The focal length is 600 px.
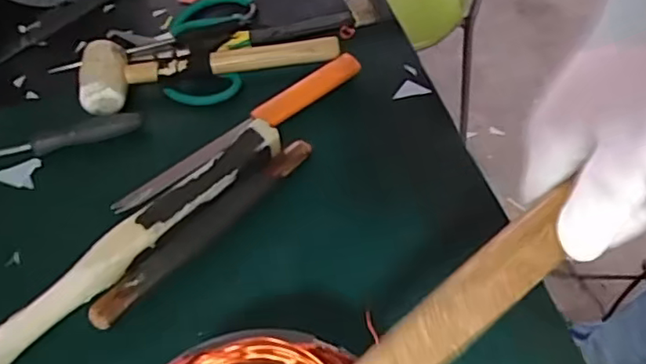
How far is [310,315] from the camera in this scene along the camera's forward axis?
1.590 ft

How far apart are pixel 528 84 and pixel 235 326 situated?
1620mm

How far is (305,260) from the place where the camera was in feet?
1.612

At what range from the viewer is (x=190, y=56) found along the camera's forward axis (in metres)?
0.628

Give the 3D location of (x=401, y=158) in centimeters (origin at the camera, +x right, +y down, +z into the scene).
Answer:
(7.3, -2.2, 56.2)

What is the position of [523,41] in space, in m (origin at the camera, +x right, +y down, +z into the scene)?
(0.597, -0.419, 1.799)

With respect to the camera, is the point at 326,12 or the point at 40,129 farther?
the point at 326,12

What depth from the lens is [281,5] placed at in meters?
0.708

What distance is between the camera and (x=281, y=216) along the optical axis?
0.512 metres

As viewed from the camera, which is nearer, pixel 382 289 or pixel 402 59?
pixel 382 289

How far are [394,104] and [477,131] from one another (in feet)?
3.451

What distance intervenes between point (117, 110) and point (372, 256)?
0.292 m

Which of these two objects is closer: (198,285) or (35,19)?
(198,285)

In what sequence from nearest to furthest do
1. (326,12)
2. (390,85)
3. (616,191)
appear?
(616,191)
(390,85)
(326,12)

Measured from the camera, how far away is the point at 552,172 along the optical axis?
25.7cm

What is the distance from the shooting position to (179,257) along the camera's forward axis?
1.625ft

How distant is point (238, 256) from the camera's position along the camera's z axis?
1.626ft

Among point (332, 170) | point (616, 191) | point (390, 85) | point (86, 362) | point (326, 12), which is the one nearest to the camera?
point (616, 191)

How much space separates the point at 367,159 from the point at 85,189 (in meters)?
0.266

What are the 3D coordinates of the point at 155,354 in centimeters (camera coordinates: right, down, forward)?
(-13.0, 13.3, 46.7)

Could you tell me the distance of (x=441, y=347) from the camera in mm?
245

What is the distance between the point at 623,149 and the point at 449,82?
166.6 cm

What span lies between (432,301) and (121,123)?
16.73 inches
